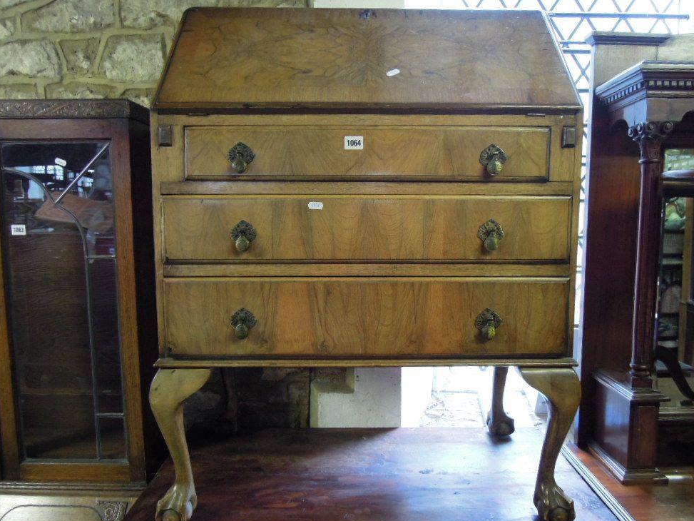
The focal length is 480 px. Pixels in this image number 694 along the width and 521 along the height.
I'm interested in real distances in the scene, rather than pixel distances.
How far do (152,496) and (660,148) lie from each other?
2.05m

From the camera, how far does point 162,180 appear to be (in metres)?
1.28

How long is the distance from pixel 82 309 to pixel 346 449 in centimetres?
107

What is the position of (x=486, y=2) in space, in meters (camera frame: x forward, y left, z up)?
(2.57, -0.74, 1.37)

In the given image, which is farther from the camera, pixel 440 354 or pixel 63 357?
pixel 63 357

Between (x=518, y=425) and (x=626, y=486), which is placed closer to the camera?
(x=626, y=486)

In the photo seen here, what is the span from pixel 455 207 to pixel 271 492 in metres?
1.08

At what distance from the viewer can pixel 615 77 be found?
1678 mm

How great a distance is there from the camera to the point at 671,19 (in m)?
2.52

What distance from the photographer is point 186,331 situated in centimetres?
131

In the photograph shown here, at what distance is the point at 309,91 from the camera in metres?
1.30

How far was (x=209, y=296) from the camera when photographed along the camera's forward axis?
4.27ft

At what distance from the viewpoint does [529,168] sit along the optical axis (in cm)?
128

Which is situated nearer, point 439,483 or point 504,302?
point 504,302

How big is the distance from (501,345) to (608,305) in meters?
0.85

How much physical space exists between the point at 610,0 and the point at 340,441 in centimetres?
263

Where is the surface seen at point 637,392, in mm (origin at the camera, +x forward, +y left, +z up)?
(1672, -1010, -461)

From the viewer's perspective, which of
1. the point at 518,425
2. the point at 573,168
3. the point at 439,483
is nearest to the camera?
the point at 573,168

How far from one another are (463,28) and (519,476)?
146cm

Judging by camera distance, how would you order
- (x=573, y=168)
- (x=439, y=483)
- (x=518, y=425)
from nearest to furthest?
(x=573, y=168) < (x=439, y=483) < (x=518, y=425)

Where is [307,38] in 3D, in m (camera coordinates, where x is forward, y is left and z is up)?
(1.42, 0.12, 0.65)

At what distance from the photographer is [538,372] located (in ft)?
4.33

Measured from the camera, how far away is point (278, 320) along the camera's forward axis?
1.31m
